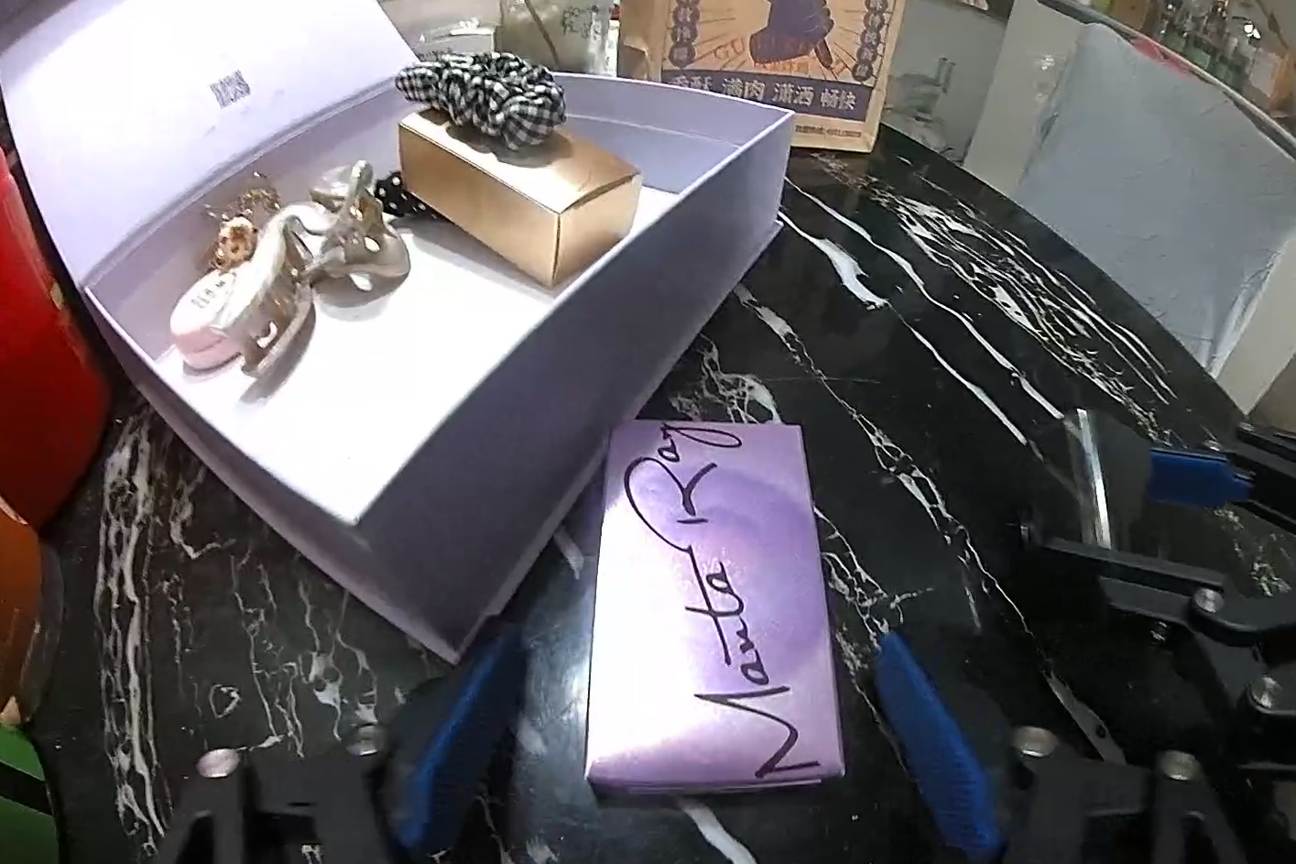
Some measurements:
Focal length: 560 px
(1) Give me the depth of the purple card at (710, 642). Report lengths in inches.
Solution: 4.3 inches
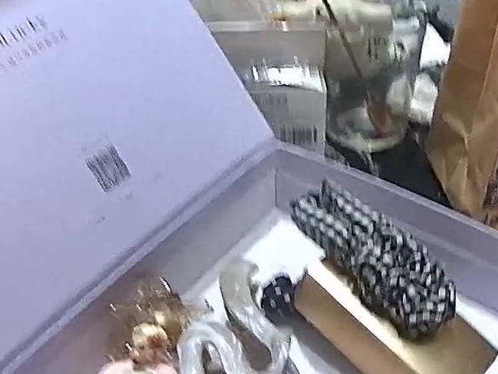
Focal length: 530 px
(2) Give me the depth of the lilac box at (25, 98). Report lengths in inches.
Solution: 9.4 inches
